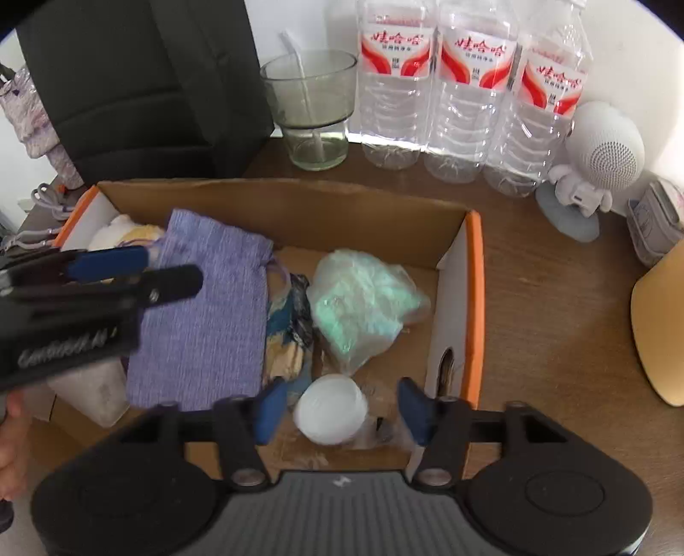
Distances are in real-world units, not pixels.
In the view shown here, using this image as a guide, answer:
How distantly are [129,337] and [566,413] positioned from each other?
263 millimetres

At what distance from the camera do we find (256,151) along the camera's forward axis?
0.309m

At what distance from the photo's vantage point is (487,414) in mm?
83

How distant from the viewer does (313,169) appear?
29.3 cm

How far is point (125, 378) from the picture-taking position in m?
0.180

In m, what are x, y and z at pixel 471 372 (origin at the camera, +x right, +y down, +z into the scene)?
(0.056, 0.029, 0.130)

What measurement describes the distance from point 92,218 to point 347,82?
26.0 centimetres

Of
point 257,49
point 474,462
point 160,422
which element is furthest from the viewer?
point 257,49

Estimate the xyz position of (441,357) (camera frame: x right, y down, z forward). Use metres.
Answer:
(0.057, 0.029, 0.178)

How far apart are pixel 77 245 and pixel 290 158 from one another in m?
0.229

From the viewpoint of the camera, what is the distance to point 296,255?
243 mm

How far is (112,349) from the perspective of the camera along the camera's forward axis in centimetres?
9.5

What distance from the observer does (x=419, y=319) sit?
0.611ft

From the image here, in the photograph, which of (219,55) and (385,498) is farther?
(219,55)

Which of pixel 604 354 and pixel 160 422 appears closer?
pixel 160 422

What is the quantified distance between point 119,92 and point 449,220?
0.976 ft

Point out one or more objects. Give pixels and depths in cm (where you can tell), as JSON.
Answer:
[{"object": "glass cup", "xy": [311, 107]}, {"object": "pouch", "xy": [204, 308], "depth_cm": 20.7}, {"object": "open cardboard box", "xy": [299, 205], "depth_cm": 20.3}]

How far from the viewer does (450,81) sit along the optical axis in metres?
0.186
